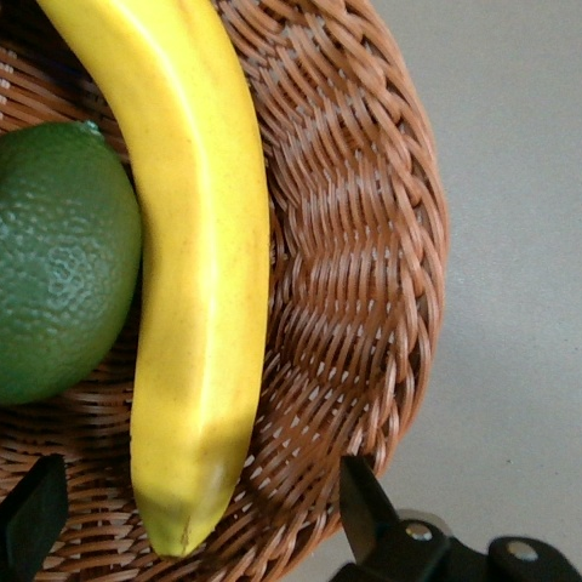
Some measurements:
Please give the three-axis offset from the jaws to the basket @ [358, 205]. Roughly is fine. Right by 5 cm, up by 9 cm, back by 1 cm.
Based on the hand-eye camera, up or down to aim at the banana? Up.
Along the viewing direction, how far away is the banana? Roughly is fine. 12 cm.
